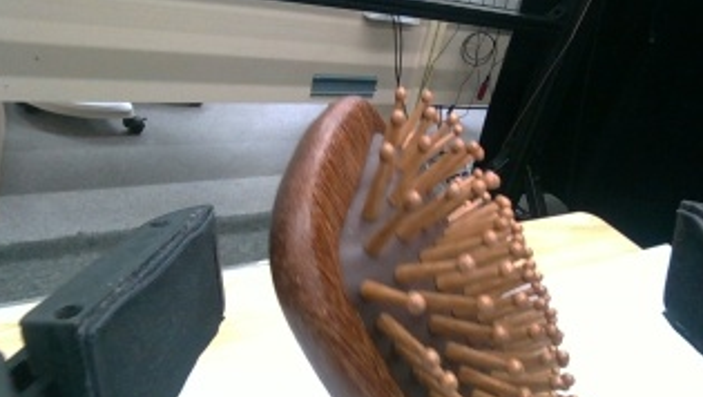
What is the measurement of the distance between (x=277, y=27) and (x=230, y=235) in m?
0.567

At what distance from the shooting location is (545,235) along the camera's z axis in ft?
1.684

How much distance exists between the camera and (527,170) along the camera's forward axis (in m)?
1.408

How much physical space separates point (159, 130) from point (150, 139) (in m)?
0.073

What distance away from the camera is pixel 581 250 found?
497 mm

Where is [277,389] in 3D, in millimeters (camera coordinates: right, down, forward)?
(-42, 111, 286)

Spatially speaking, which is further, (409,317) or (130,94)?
(130,94)

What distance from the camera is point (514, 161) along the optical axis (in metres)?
1.402

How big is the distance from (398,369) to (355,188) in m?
0.032

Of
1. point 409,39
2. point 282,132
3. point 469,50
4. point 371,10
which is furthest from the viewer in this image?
point 282,132

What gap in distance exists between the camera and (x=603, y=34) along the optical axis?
1.232 meters

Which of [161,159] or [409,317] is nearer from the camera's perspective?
[409,317]

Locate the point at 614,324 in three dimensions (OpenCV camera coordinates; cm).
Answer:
(21.8, 10.5, 38.3)

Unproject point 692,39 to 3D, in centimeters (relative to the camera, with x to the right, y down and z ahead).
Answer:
(85.1, -39.9, 112.5)

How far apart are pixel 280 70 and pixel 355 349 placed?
1.332m

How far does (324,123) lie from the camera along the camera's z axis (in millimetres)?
91

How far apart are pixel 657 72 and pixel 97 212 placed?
1.541 meters

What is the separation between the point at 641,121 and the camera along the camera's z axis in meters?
1.278

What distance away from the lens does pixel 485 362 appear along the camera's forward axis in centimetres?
7.3

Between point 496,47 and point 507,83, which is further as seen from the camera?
point 496,47

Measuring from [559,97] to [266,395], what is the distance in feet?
4.130

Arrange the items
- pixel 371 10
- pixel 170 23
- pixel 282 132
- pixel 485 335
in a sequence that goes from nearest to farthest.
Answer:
1. pixel 485 335
2. pixel 371 10
3. pixel 170 23
4. pixel 282 132

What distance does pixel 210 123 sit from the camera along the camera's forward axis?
6.173 feet
